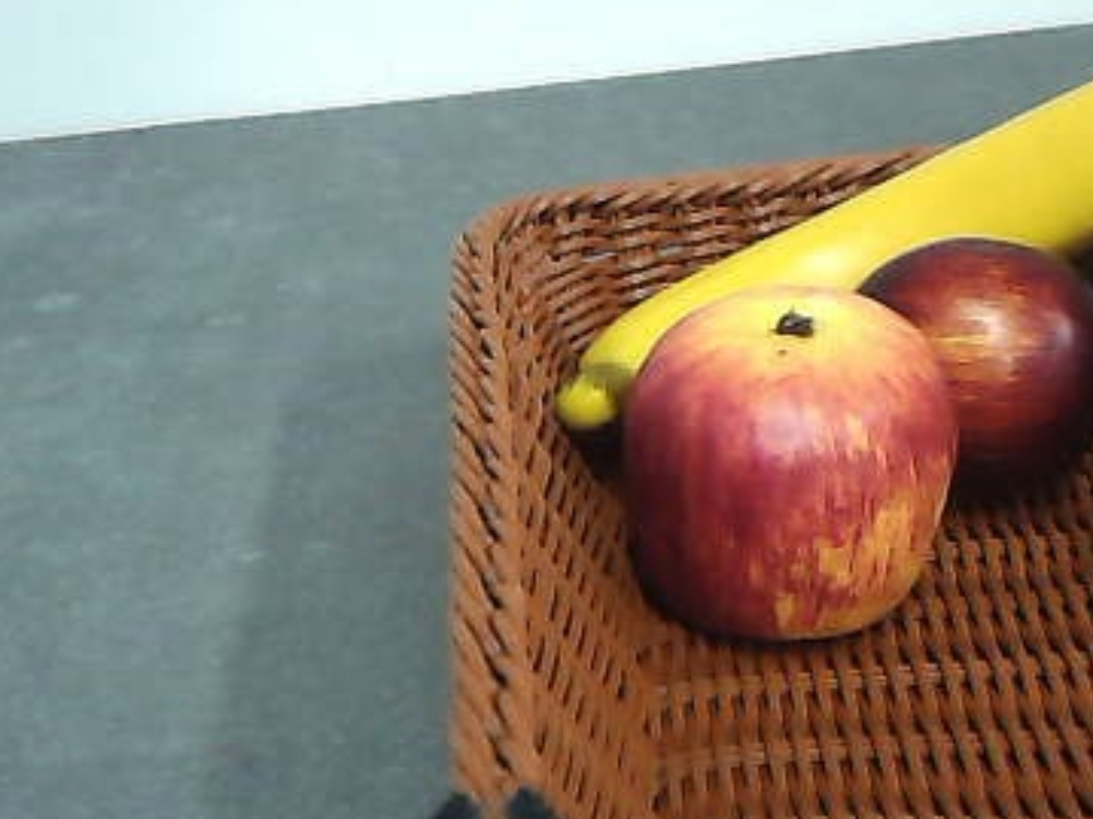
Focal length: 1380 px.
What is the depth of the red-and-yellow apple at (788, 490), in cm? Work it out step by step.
Physical size ≈ 7.4 cm
Opposite edges: (788, 287), (788, 637)
Apparent size = 637 - 287 = 350 px
Distance = focal length × physical size / apparent size = 1380 × 7.4 / 350 = 29.2 cm
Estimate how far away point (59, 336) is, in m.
0.500
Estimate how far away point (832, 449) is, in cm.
26.5
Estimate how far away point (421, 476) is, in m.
0.398
